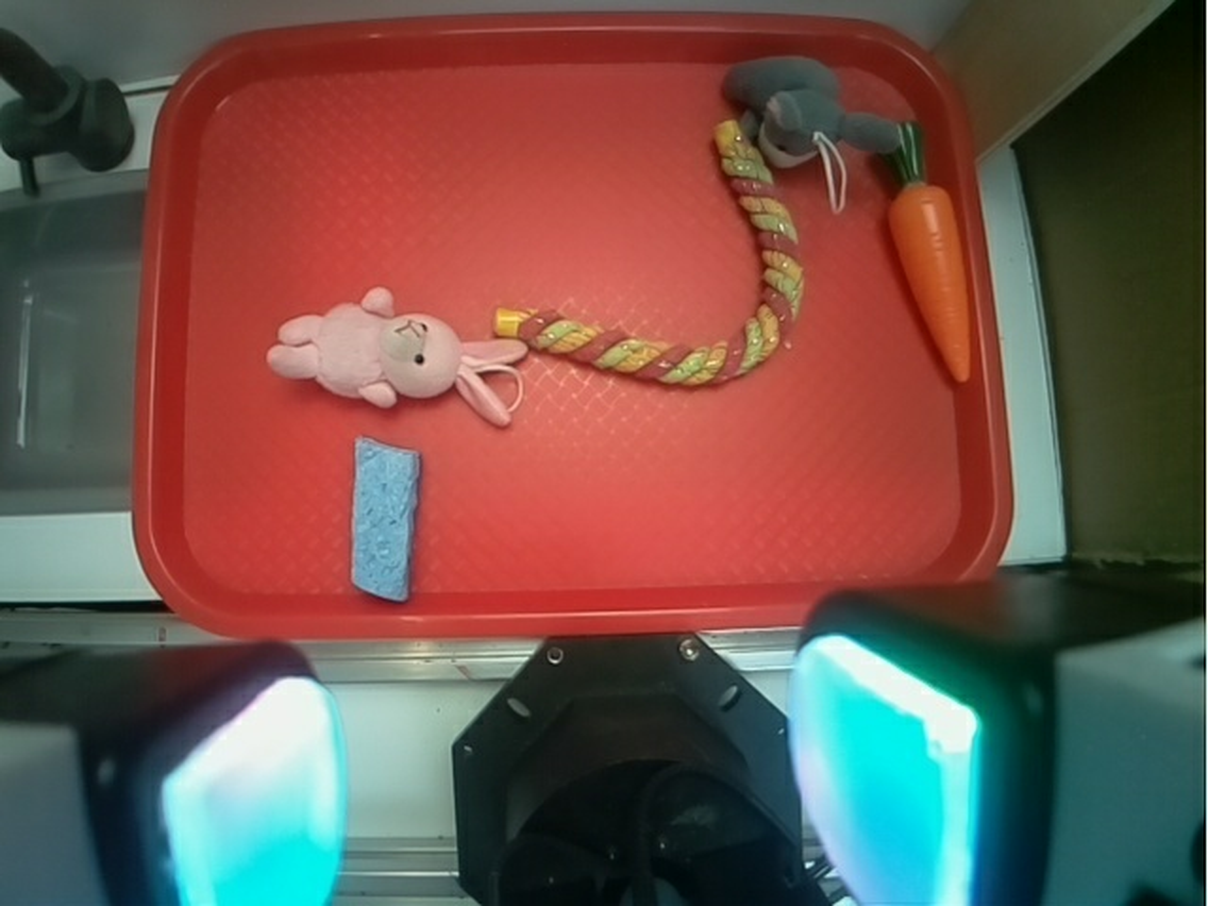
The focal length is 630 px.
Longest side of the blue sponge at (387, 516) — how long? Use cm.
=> 6.9 centimetres.
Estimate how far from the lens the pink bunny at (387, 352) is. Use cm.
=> Estimated at 28.2 centimetres.
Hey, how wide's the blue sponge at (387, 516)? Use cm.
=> My estimate is 2.9 centimetres.
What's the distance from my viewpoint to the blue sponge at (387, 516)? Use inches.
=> Around 11.1 inches.
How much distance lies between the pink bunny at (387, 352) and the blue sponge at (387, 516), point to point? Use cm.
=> Best guess: 7.5 centimetres.
